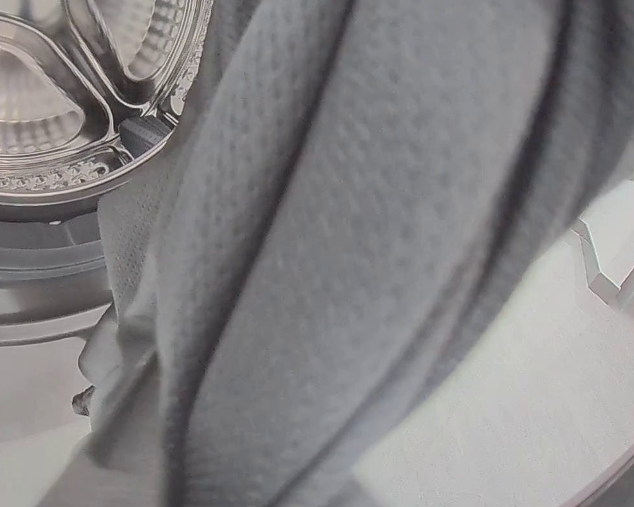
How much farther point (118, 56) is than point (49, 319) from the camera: 14.9 cm.
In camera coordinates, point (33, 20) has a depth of 22.1 cm.
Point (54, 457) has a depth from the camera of 30.9 cm.
